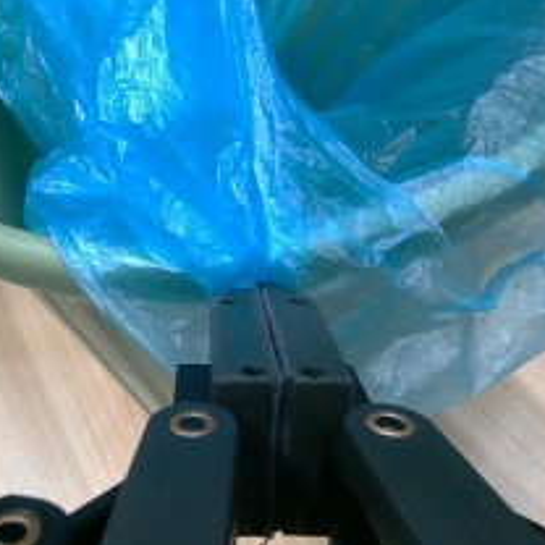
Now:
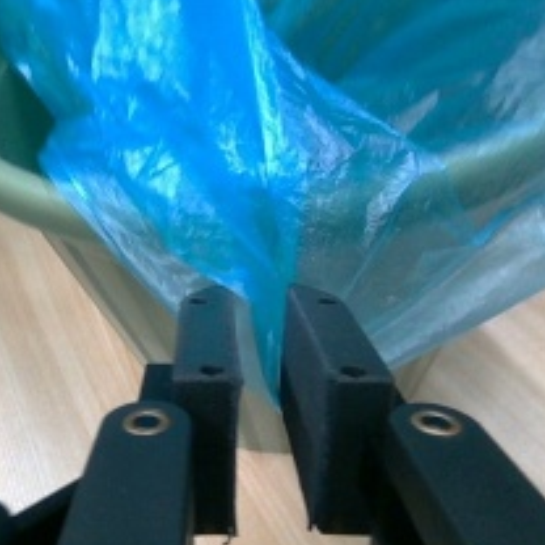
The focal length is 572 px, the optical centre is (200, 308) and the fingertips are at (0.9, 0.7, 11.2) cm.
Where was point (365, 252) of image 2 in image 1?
[361, 294]
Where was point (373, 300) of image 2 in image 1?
[374, 339]
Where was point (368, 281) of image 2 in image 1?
[366, 321]
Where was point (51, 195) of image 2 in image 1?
[30, 246]
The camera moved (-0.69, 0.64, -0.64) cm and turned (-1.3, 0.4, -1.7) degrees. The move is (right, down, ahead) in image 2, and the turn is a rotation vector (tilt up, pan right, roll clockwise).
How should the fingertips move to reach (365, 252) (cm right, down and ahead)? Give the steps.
Same point in image 1: (361, 294)
Lens distortion: small
Corrected for the turn = (361, 294) rotated by (1.3, -0.4, 1.7) degrees = (357, 286)
Shift in y = 286 - 252 = 34 px
Pixels from centre = 286 - 308 = -22 px
Depth = (focal length × move down - pixels from centre × move ahead) / shift = (572 × 0.64 - (-22) × (-0.64)) / 34 = (366.08 - 14.08) / 34 = 352 / 34 = 10.4 cm
Right of the camera = (x - centre x) × depth / focal length = (365 - 200) × 10.4 / 572 = 3.0 cm
Down from the camera = (y - centre y) × depth / focal length = (252 - 308) × 10.4 / 572 = -1.0 cm
Offset = (right, down, depth) - fingertips = (3.0, -1.0, 10.4) - (0.9, 0.7, 11.2) = (2.1, -1.7, -0.8) cm
Would closing now pinch that exact spot? no
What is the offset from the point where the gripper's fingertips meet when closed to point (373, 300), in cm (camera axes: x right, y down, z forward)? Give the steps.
Same point in image 1: (374, 339)
Lens distortion: small
Corrected for the turn = (374, 339) rotated by (1.3, -0.4, 1.7) degrees = (369, 331)
Shift in y = 331 - 300 = 31 px
Pixels from centre = 331 - 308 = 23 px
Depth = (focal length × move down - pixels from centre × move ahead) / shift = (572 × 0.64 - 23 × (-0.64)) / 31 = (366.08 - (-14.72)) / 31 = 380.8 / 31 = 12.3 cm
Right of the camera = (x - centre x) × depth / focal length = (373 - 200) × 12.3 / 572 = 3.7 cm
Down from the camera = (y - centre y) × depth / focal length = (300 - 308) × 12.3 / 572 = -0.2 cm
Offset = (right, down, depth) - fingertips = (3.7, -0.2, 12.3) - (0.9, 0.7, 11.2) = (2.8, -0.9, 1.1) cm
Would closing now pinch that exact spot? maybe
